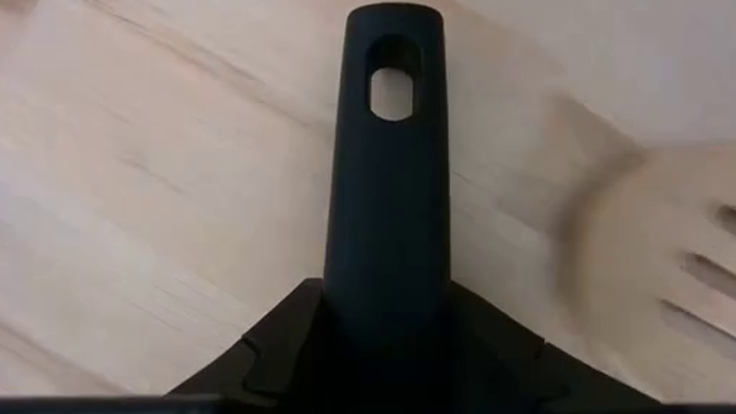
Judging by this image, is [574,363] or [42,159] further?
[42,159]

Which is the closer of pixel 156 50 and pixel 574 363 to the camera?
pixel 574 363

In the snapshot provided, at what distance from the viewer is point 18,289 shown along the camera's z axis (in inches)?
4.81

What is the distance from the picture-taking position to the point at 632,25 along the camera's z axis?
0.135 metres

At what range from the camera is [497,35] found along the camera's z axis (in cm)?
13.3

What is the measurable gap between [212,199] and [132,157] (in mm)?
25

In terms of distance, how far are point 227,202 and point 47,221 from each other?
0.050 m

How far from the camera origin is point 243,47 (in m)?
0.126

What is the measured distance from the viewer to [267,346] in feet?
0.234

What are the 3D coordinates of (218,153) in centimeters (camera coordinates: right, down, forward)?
(-4.1, -1.4, 12.6)

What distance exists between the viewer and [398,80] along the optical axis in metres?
0.123

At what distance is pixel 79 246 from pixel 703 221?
0.168 metres

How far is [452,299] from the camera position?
0.307 ft

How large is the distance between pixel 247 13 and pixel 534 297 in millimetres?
108

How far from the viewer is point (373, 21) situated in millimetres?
106

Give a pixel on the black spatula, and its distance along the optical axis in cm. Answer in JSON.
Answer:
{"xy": [389, 212], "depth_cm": 9.2}

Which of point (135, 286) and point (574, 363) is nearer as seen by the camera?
point (574, 363)

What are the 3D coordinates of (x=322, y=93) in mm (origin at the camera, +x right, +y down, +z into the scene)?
(-12, -30, 128)
